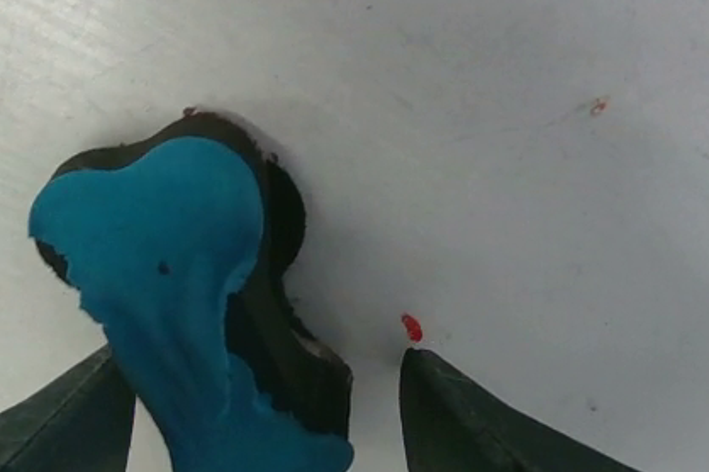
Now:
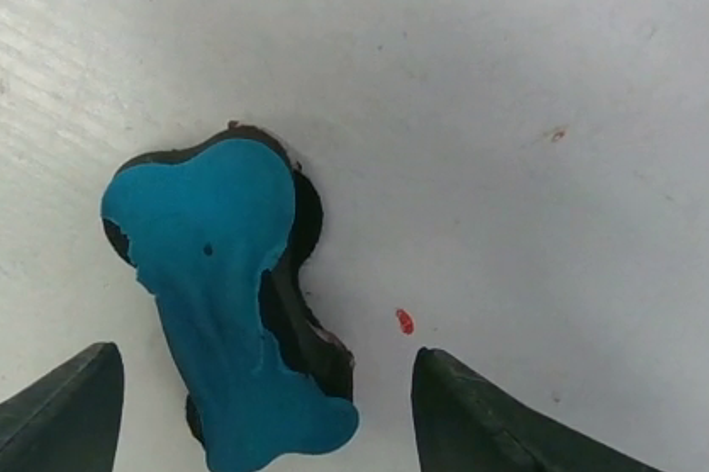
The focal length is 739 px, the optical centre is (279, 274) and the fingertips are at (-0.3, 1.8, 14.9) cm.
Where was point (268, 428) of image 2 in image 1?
[250, 460]
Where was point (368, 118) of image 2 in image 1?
[358, 94]
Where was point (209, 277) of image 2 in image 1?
[166, 300]
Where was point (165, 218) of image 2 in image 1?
[107, 234]
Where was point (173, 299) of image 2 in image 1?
[126, 326]
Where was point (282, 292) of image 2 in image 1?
[256, 312]
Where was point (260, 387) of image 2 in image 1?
[235, 421]
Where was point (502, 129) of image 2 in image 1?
[527, 102]
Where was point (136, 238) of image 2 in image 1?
[75, 258]
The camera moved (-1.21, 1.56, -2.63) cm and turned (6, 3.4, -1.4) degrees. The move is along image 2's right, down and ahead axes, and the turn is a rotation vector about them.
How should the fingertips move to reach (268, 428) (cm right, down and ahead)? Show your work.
Same point in image 1: (250, 460)
Lens distortion: small
With the camera's turn undone = (250, 460) rotated by (-6, -3.4, 1.4) degrees = (199, 545)
Parallax in y = 545 - 428 = 117 px
Pixels from centre = 545 - 274 = 271 px
Depth = (focal length * move down - pixels from centre * move ahead) / parallax = (739 * 1.56 - 271 * (-2.63)) / 117 = (1152.84 - (-712.73)) / 117 = 1865.57 / 117 = 15.9 cm
Right of the camera = (x - centre x) * depth / focal length = (268 - 279) * 15.9 / 739 = -0.2 cm
Down from the camera = (y - centre y) * depth / focal length = (428 - 274) * 15.9 / 739 = 3.3 cm
Offset = (right, down, depth) - fingertips = (-0.2, 3.3, 15.9) - (-0.3, 1.8, 14.9) = (0.1, 1.5, 1.0) cm
If I closed now, would that point be between the fingertips? maybe
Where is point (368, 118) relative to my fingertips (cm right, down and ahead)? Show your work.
Same point in image 1: (358, 94)
Lens distortion: small
With the camera's turn undone = (358, 94) rotated by (-6, -3.4, 1.4) degrees = (316, 176)
Parallax in y = 176 - 118 = 58 px
Pixels from centre = 176 - 274 = -98 px
Depth = (focal length * move down - pixels from centre * move ahead) / parallax = (739 * 1.56 - (-98) * (-2.63)) / 58 = (1152.84 - 257.74) / 58 = 895.1 / 58 = 15.4 cm
Right of the camera = (x - centre x) * depth / focal length = (368 - 279) * 15.4 / 739 = 1.9 cm
Down from the camera = (y - centre y) * depth / focal length = (118 - 274) * 15.4 / 739 = -3.3 cm
Offset = (right, down, depth) - fingertips = (1.9, -3.3, 15.4) - (-0.3, 1.8, 14.9) = (2.2, -5.1, 0.5) cm
If I closed now, would that point be between the fingertips? no
